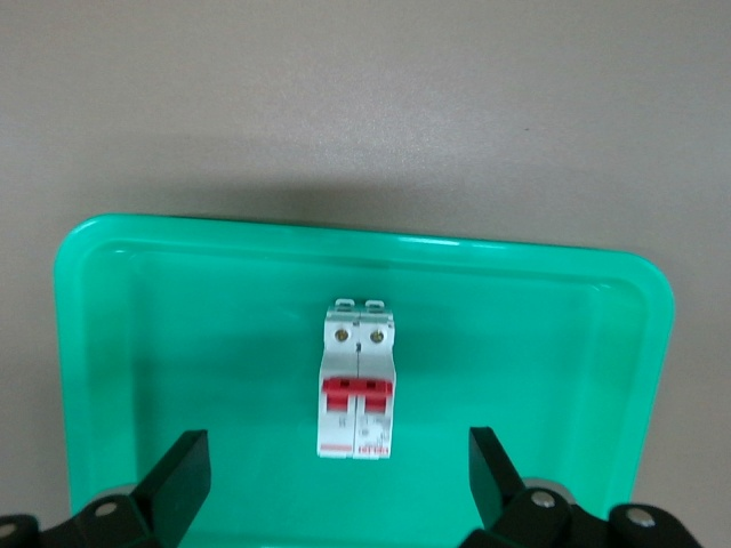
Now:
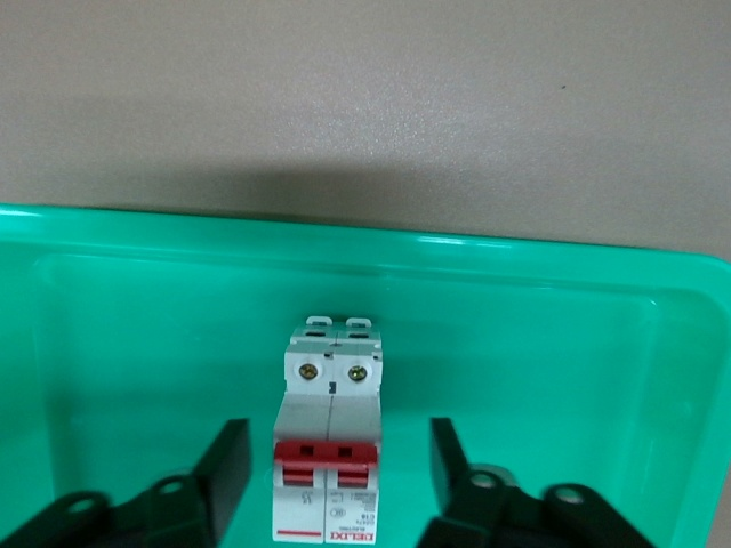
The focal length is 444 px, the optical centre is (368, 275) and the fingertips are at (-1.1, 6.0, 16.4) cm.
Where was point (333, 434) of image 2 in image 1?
[362, 375]
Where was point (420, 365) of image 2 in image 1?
[422, 338]
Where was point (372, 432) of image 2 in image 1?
[389, 373]
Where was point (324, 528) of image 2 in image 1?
[354, 443]
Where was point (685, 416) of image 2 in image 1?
[623, 374]
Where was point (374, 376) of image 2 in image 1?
[388, 338]
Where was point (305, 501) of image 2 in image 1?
[341, 425]
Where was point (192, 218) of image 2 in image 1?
[249, 224]
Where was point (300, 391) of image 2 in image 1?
[335, 349]
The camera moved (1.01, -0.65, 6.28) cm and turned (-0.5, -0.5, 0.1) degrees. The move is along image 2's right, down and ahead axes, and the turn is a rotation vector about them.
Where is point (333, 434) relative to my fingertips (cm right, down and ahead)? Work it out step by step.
Match in image 1: (362, 375)
Lens distortion: small
With the camera's turn undone = (362, 375) rotated by (0.5, 0.5, -0.1) degrees = (366, 371)
Shift in y = 371 − 434 = -63 px
Pixels from centre = 371 − 275 = 96 px
Depth = (focal length × move down − pixels from centre × move ahead) / shift = (444 × (-0.65) − 96 × 6.28) / (-63) = (-288.6 − 602.88) / (-63) = -891.48 / (-63) = 14.2 cm
Right of the camera = (x − centre x) × depth / focal length = (333 − 368) × 14.2 / 444 = -1.1 cm
Down from the camera = (y − centre y) × depth / focal length = (434 − 275) × 14.2 / 444 = 5.1 cm
Offset = (right, down, depth) − fingertips = (-1.1, 5.1, 14.2) − (-1.1, 6.0, 16.4) = (0.0, -0.9, -2.2) cm
Between the fingers? maybe
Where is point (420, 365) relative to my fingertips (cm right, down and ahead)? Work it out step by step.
Match in image 1: (422, 338)
Lens distortion: small
With the camera's turn undone = (422, 338) rotated by (0.5, 0.5, -0.1) degrees = (426, 334)
Shift in y = 334 − 365 = -31 px
Pixels from centre = 334 − 275 = 59 px
Depth = (focal length × move down − pixels from centre × move ahead) / shift = (444 × (-0.65) − 59 × 6.28) / (-31) = (-288.6 − 370.52) / (-31) = -659.12 / (-31) = 21.3 cm
Right of the camera = (x − centre x) × depth / focal length = (420 − 368) × 21.3 / 444 = 2.5 cm
Down from the camera = (y − centre y) × depth / focal length = (365 − 275) × 21.3 / 444 = 4.3 cm
Offset = (right, down, depth) − fingertips = (2.5, 4.3, 21.3) − (-1.1, 6.0, 16.4) = (3.6, -1.7, 4.9) cm
Between the fingers? no
